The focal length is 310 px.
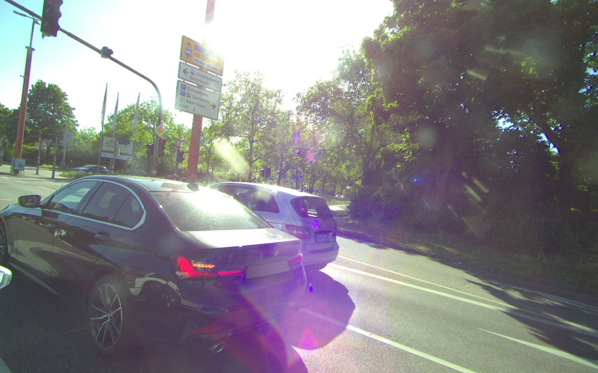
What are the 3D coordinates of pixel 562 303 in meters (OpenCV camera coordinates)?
(5.55, 2.23, 6.53)

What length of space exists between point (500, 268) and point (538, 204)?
15.4 ft

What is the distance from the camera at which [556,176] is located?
542 inches

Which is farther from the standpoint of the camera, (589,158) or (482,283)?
(589,158)

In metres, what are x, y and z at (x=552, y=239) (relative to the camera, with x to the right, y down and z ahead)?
(8.78, 1.51, 10.70)

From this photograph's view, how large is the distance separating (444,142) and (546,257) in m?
5.07

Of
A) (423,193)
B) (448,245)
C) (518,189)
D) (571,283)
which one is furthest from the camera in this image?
(423,193)

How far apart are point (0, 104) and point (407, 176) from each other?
8326 cm

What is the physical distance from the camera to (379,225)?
15408 millimetres

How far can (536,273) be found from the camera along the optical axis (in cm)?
891

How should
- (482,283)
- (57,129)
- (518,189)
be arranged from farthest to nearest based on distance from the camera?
(57,129) > (518,189) > (482,283)

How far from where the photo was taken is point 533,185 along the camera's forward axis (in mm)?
14439

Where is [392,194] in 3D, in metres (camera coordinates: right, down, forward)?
(4.74, -0.01, 15.87)

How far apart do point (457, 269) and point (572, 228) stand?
655cm

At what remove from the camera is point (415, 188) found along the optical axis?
56.5 ft

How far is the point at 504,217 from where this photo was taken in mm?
12353

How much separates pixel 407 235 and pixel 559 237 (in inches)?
204

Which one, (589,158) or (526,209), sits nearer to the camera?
(589,158)

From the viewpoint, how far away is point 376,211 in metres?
16.6

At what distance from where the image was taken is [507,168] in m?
14.9

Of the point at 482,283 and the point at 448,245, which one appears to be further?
the point at 448,245

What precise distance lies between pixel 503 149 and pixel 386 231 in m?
6.41

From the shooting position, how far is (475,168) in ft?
51.1
